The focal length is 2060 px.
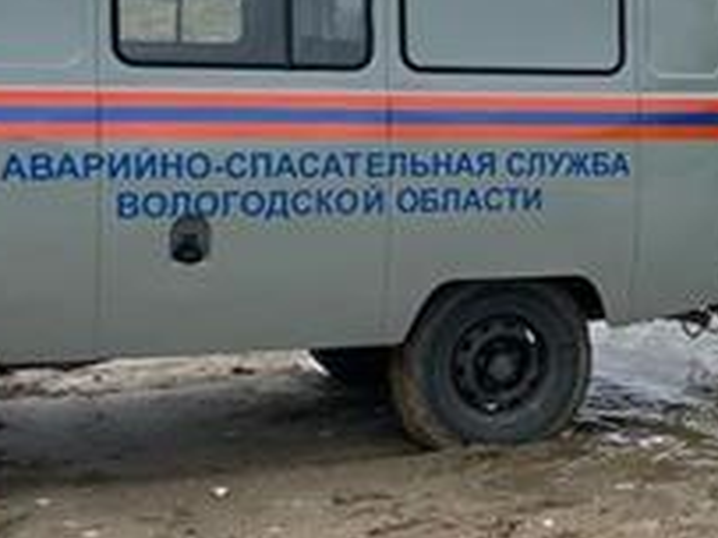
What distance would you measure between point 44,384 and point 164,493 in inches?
83.7

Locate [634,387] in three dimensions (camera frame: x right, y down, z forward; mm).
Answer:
(1321, 572, 9864)

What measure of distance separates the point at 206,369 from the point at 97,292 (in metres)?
2.48

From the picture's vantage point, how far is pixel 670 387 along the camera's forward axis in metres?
9.83

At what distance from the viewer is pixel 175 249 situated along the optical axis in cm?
789

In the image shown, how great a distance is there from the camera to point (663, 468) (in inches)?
326

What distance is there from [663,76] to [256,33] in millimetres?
1748

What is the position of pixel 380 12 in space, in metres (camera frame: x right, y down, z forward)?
(0.08, -1.00, 8.06)

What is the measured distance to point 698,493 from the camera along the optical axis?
7.88 metres

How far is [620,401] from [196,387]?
2015 mm

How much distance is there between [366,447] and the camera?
871 centimetres

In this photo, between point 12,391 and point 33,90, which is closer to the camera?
point 33,90

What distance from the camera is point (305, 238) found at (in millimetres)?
8044

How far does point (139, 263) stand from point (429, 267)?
3.81ft

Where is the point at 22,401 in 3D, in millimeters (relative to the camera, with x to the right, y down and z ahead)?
(-1506, 598, 9653)

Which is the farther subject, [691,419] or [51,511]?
[691,419]

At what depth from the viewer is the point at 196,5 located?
7.88m

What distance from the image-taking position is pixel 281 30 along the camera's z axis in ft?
26.1

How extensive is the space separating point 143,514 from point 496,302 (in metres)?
1.74

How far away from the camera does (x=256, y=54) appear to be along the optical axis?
26.2 ft
